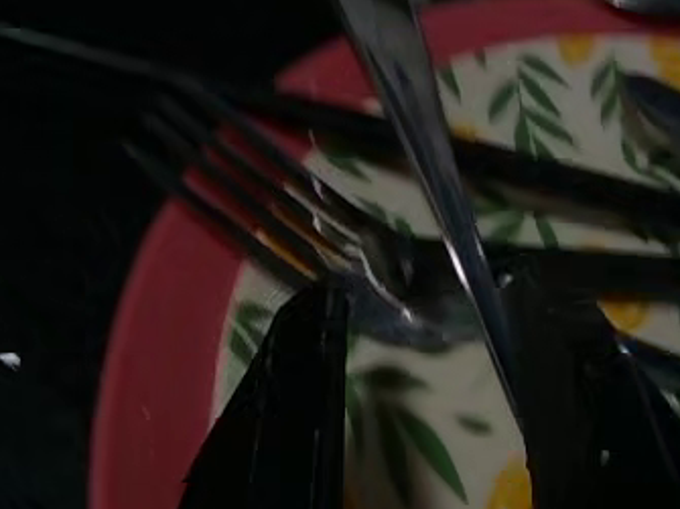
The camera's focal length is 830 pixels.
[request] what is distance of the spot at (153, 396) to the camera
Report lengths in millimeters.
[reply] The range from the camera to the spot at (153, 396) is 128 mm.
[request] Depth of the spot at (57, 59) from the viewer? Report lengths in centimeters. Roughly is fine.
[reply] The spot at (57, 59) lies at roughly 19 cm from the camera.
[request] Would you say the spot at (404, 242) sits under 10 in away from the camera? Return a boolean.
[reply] True
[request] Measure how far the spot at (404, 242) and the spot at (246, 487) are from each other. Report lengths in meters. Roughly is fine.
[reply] In the real scene, the spot at (404, 242) and the spot at (246, 487) are separated by 0.07 m, point to point.
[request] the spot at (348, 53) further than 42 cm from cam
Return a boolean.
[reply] False
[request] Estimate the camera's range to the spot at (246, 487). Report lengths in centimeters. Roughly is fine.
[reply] Along the camera's viewing axis, the spot at (246, 487) is 8 cm out.
